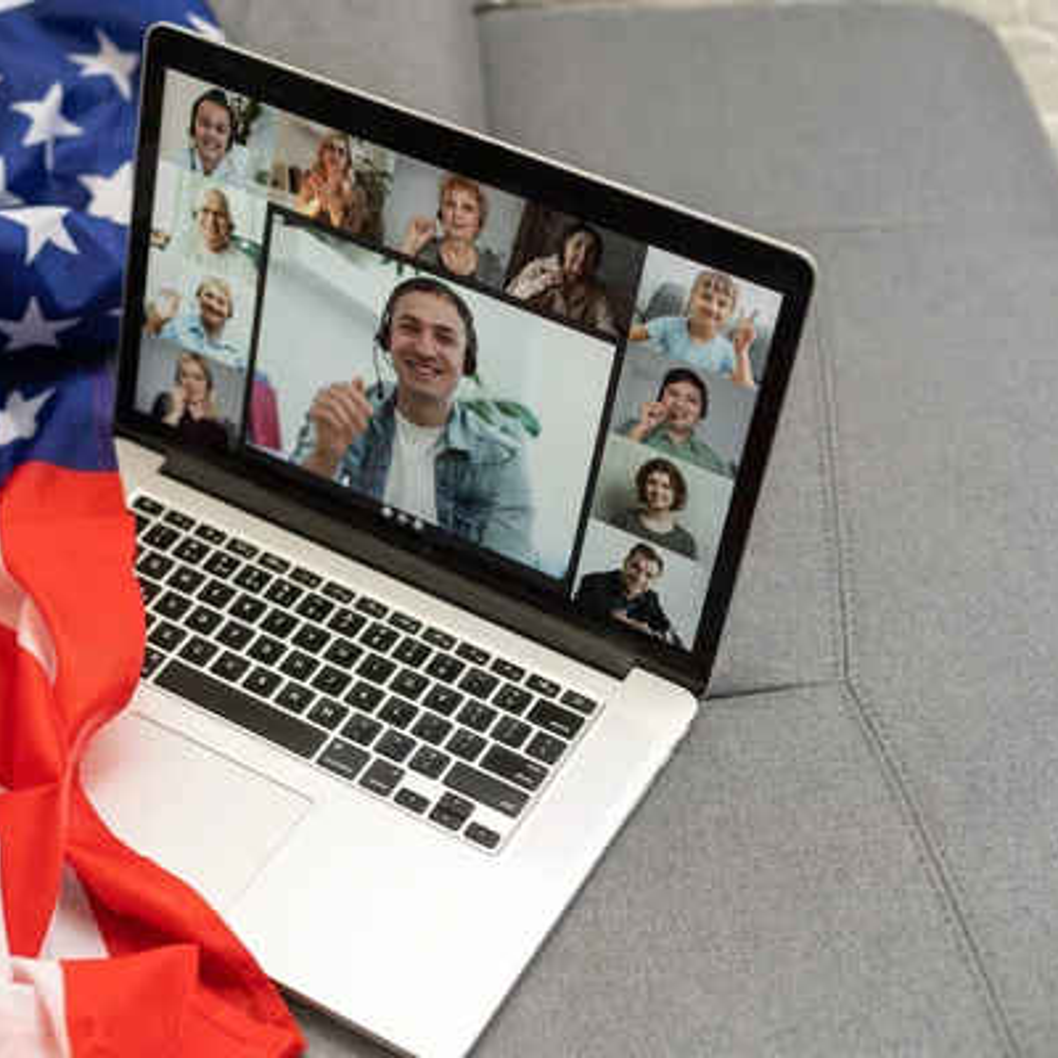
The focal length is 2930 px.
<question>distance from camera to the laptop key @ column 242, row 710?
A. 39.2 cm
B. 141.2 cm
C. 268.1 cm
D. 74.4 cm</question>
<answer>B.</answer>
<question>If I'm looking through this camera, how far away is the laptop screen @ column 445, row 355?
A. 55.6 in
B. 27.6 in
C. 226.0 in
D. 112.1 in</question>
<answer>A.</answer>
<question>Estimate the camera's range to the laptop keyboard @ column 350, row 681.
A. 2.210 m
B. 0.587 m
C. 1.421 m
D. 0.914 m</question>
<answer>C.</answer>
